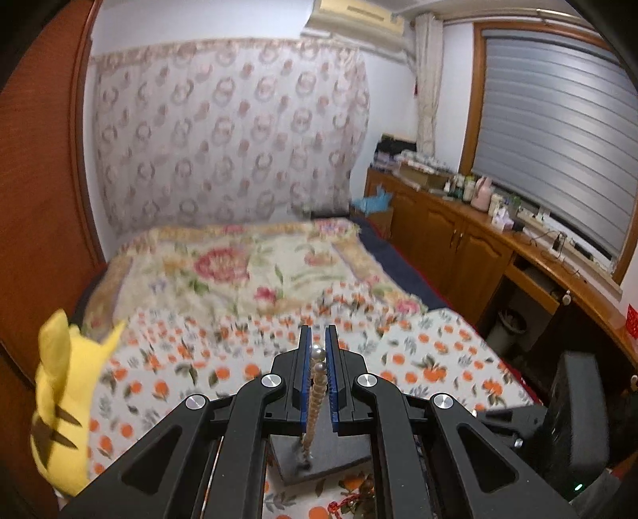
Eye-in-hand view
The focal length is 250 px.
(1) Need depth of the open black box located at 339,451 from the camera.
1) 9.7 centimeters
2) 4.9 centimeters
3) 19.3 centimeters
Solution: 3
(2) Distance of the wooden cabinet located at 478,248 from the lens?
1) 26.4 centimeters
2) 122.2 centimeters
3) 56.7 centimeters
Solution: 2
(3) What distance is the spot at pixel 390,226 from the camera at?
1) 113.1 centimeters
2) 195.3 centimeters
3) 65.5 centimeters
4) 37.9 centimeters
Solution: 2
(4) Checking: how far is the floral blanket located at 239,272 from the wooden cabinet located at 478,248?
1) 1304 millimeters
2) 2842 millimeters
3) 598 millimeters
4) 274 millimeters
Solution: 1
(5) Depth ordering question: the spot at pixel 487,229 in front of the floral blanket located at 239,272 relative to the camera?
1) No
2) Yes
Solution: 1
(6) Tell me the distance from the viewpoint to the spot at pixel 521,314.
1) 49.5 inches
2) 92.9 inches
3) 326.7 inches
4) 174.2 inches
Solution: 1
